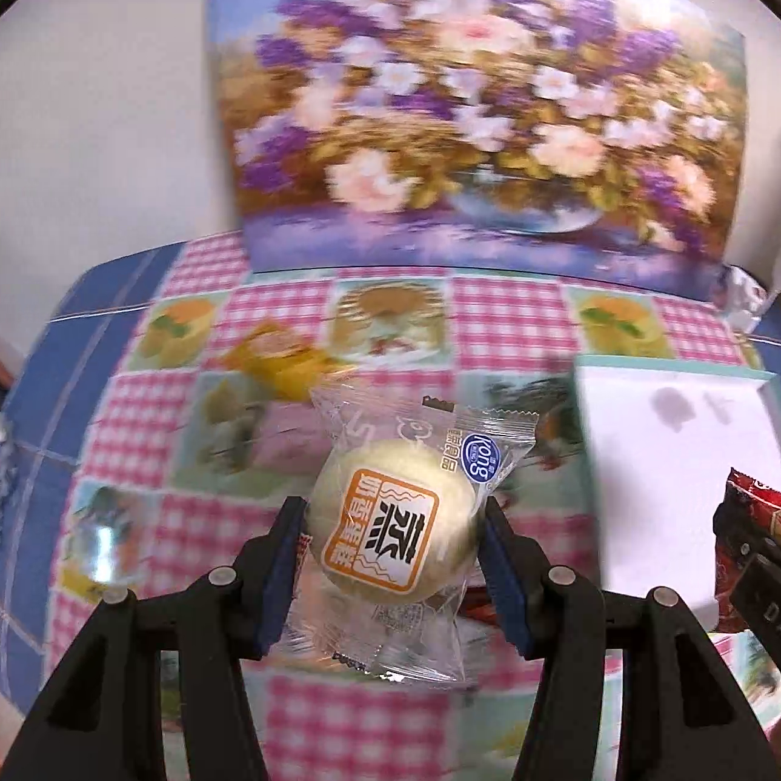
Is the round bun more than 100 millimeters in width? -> No
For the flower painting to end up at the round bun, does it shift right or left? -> Left
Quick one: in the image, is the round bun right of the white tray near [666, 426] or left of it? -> Left
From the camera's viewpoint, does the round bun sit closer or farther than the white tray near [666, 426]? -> Closer
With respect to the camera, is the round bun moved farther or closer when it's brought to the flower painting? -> Farther
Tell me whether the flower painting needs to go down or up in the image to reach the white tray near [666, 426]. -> Down
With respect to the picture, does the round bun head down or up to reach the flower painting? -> Up
